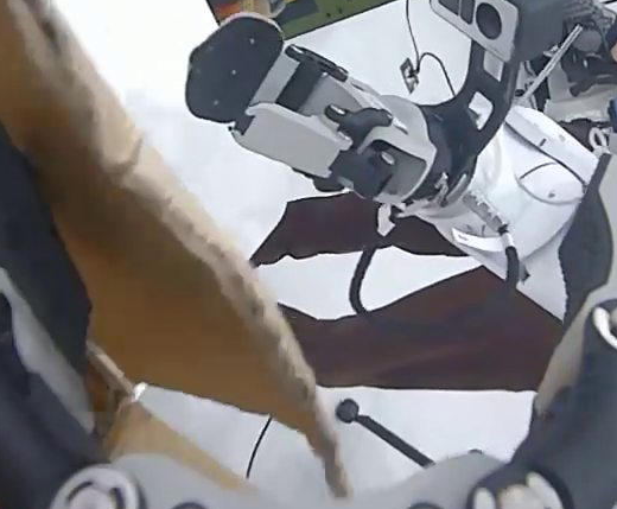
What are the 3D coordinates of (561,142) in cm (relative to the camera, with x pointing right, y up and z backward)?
(17.5, 7.5, -38.0)

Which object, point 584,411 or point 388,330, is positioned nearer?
point 584,411

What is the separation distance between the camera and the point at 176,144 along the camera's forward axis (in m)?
0.432

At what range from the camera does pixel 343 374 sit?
3.149 ft

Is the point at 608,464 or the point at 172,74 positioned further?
the point at 172,74

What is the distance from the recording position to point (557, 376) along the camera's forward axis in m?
0.084

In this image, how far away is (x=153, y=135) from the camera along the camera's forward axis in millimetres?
416

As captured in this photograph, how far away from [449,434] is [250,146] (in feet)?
5.573

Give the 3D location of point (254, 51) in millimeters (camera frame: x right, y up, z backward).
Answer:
(-26, 97, -264)

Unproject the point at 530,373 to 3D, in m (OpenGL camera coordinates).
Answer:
(0.288, -0.151, -0.771)

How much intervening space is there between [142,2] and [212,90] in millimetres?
214

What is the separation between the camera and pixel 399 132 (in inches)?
10.88

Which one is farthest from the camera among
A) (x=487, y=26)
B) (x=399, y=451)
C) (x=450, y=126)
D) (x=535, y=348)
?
(x=399, y=451)

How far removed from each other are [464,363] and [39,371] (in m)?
0.776

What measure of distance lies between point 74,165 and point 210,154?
361 mm

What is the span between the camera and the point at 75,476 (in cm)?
6.7

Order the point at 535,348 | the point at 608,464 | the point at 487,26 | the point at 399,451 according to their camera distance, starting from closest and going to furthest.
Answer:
the point at 608,464 < the point at 487,26 < the point at 535,348 < the point at 399,451

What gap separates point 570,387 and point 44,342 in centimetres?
7.5

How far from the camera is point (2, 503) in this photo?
0.072 metres

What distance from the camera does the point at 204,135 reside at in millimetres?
455

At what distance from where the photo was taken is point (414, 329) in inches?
32.86

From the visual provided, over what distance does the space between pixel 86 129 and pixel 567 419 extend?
0.083 m

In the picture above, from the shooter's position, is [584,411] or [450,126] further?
[450,126]
